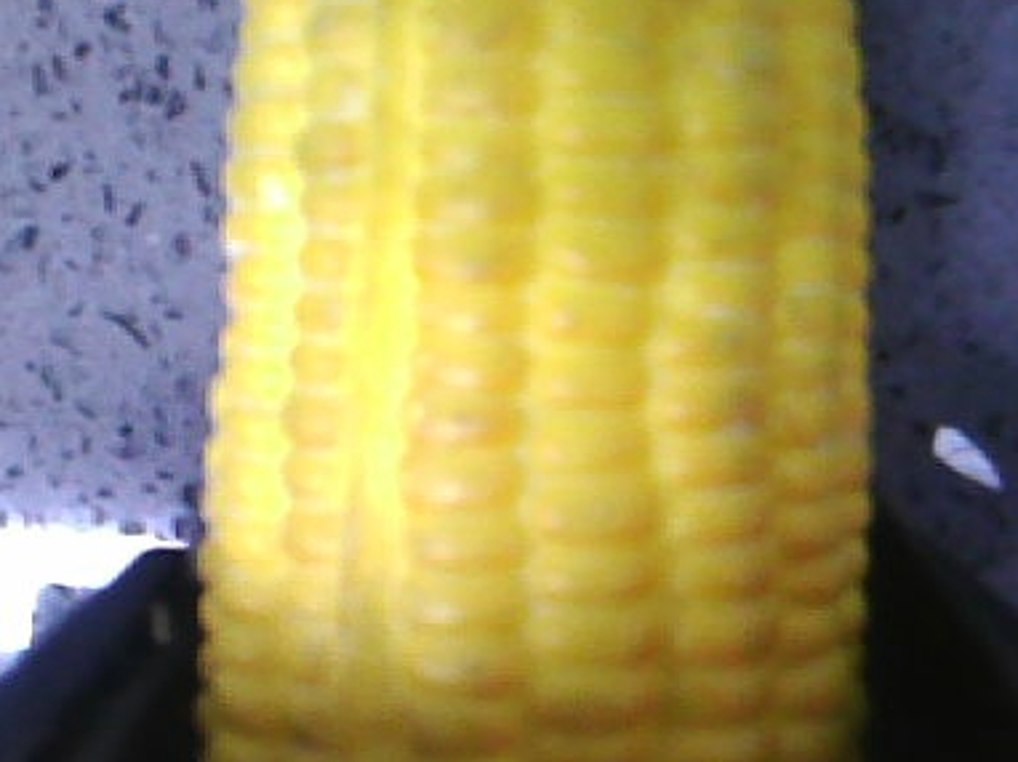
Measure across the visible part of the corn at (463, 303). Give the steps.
True size ≈ 4.6 cm
Edges: (230, 303), (862, 303)
Size in the image = 862 − 230 = 632 px
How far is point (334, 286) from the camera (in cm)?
8.8
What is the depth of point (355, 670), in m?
0.09
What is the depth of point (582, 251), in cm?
8.5
